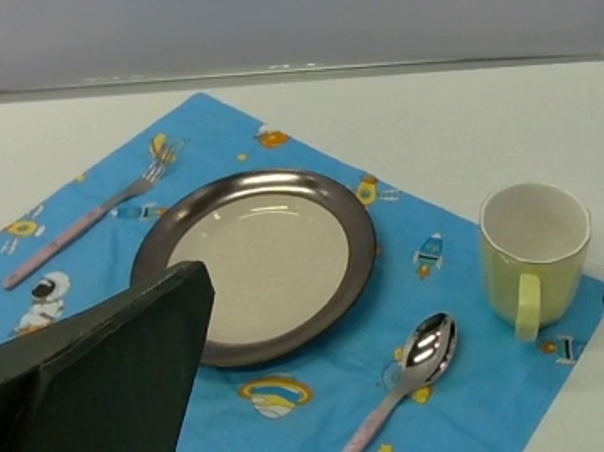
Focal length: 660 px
Report the distance the cup at (532, 225) lies ahead of the fingertips along the gripper's heading. The fingertips would draw even with the cup at (532, 225) after a forward move of 0.244 m.
can u tell if the cloth at (265, 427) is left or right of gripper In the photo, the cloth at (265, 427) is found to the left of the gripper.
If I wanted my jaws lined up with the cup at (532, 225), how far would I slide sideways? The lateral offset of the cup at (532, 225) from the gripper fingertips is 0.104 m to the right.
How far are the gripper fingertips from the spoon at (429, 350)? From the fingertips, the distance to the spoon at (429, 350) comes to 0.394 m.
What is the projected distance from the fingertips to the cloth at (265, 427) along the approach direction? To be level with the cloth at (265, 427), the gripper must still advance 0.107 m.
